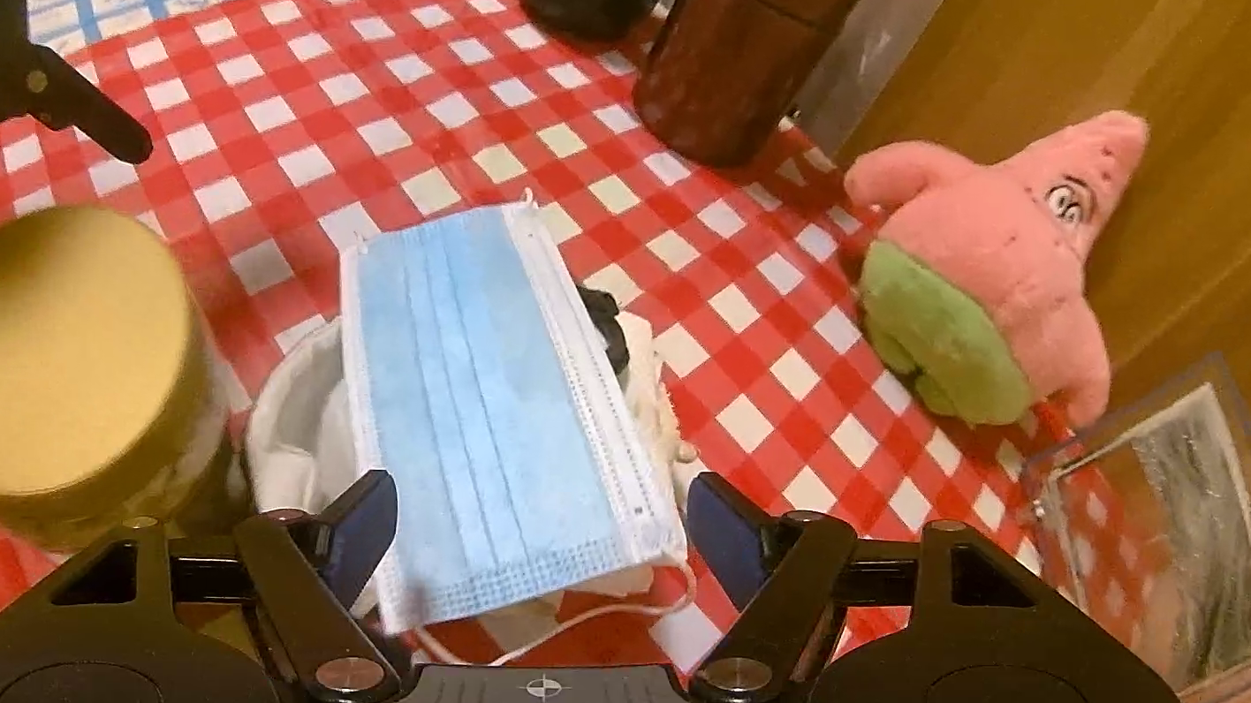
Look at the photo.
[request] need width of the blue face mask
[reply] 8.3 centimetres
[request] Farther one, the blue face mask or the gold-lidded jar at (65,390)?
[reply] the blue face mask
